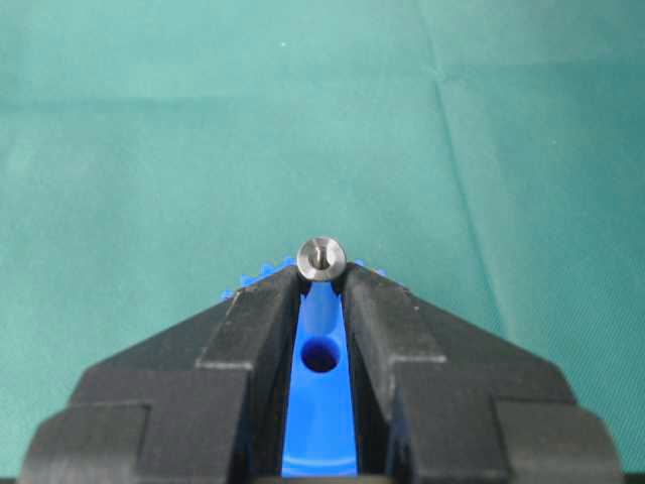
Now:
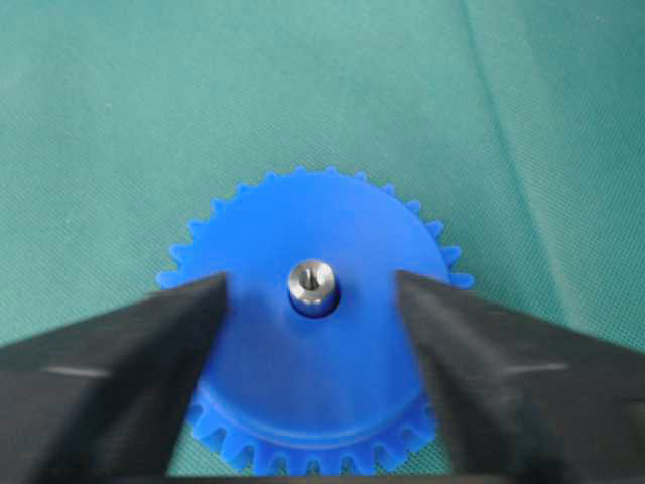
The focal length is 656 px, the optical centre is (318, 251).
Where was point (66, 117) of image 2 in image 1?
[122, 204]
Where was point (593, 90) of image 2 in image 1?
[548, 200]
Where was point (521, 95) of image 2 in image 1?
[490, 202]
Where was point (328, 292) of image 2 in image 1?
moved
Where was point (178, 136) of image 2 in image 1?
[213, 223]
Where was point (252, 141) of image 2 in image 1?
[272, 230]
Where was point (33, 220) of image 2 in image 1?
[92, 286]
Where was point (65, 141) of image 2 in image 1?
[120, 223]
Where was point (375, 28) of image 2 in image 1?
[374, 143]
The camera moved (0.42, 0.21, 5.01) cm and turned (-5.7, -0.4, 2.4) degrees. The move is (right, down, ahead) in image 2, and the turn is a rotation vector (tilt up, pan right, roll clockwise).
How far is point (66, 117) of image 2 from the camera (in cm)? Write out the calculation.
Same point in image 1: (122, 204)
Lens distortion: small
With the camera's turn undone = (122, 204) rotated by (5.7, 0.4, -2.4) degrees = (122, 146)
Disparity in x = 122 - 66 = 56 px
Pixels from centre = 122 - 318 = -196 px
Depth = (focal length * move right - pixels from centre * move ahead) / disparity = (656 * 0.42 - (-196) * 5.01) / 56 = (275.52 - (-981.96)) / 56 = 1257.48 / 56 = 22.5 cm
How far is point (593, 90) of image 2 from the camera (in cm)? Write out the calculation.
Same point in image 1: (548, 200)
Lens distortion: small
With the camera's turn undone = (548, 200) rotated by (5.7, 0.4, -2.4) degrees = (553, 124)
Disparity in x = 553 - 593 = -40 px
Pixels from centre = 553 - 318 = 235 px
Depth = (focal length * move right - pixels from centre * move ahead) / disparity = (656 * 0.42 - 235 * 5.01) / (-40) = (275.52 - 1177.35) / (-40) = -901.83 / (-40) = 22.5 cm
